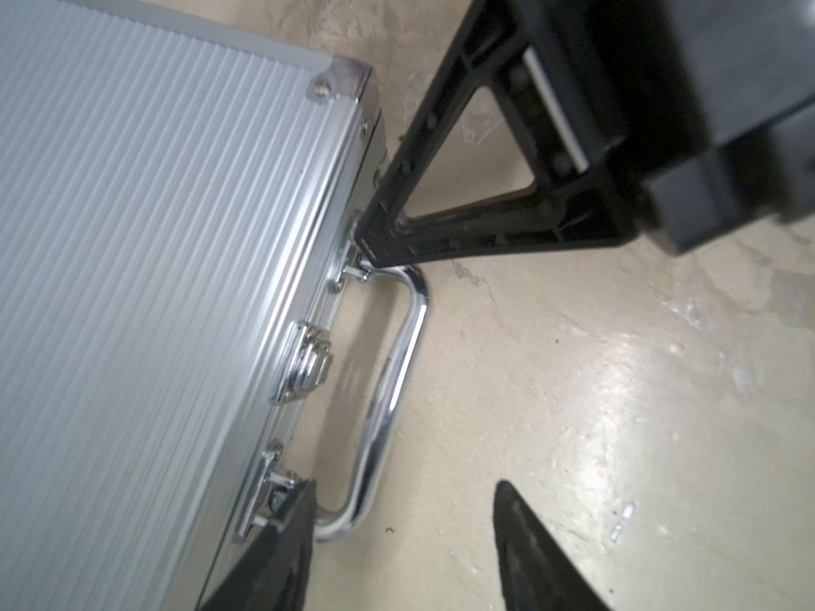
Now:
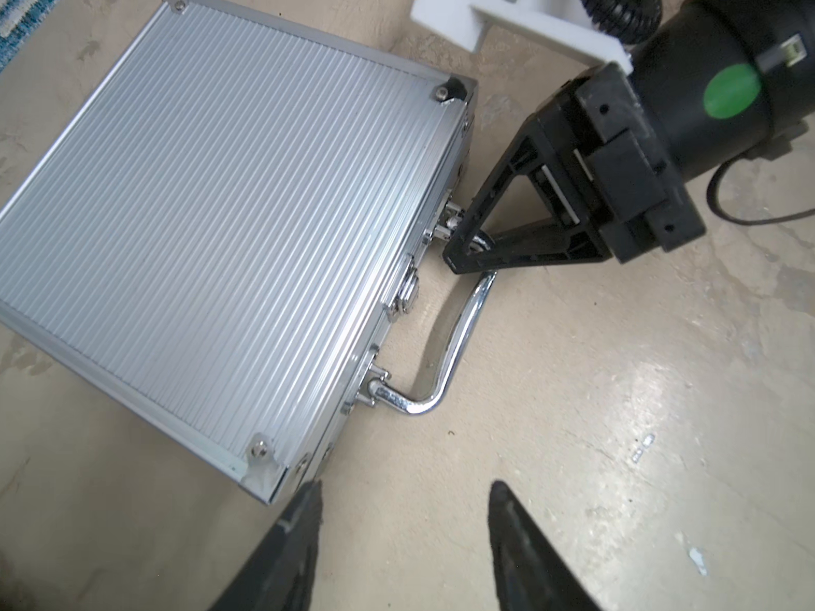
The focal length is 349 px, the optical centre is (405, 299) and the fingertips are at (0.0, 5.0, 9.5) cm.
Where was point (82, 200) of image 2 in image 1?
out of view
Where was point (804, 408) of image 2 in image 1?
[808, 449]
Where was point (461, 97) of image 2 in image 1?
[348, 92]
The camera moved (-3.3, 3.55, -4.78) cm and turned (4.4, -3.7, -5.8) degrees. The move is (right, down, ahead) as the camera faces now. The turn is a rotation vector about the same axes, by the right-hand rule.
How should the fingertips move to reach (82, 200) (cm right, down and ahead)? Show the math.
Match in image 1: out of view, so can't triangulate
Depth by eye ≈ 18.0 cm
Right of the camera ≈ -16.8 cm
Down from the camera ≈ -4.8 cm
From the fingertips = (right, down, depth) - fingertips = (-16.8, -4.8, 18.0) - (0.0, 5.0, 9.5) = (-16.8, -9.8, 8.5) cm
Between the fingers? no
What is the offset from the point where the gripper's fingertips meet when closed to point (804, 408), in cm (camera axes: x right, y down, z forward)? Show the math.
Match in image 1: (808, 449)
Lens distortion: small
Corrected for the turn = (808, 449) rotated by (-4.4, 3.7, 5.8) degrees = (864, 543)
Disparity in y = 543 - 408 = 135 px
Pixels from centre = 543 - 299 = 244 px
Depth = (focal length × move down - pixels from centre × move ahead) / disparity = (349 × 3.55 - 244 × (-4.78)) / 135 = (1238.95 - (-1166.32)) / 135 = 2405.27 / 135 = 17.8 cm
Right of the camera ≈ 20.5 cm
Down from the camera ≈ 5.3 cm
From the fingertips = (right, down, depth) - fingertips = (20.5, 5.3, 17.8) - (0.0, 5.0, 9.5) = (20.5, 0.3, 8.3) cm
Between the fingers? no
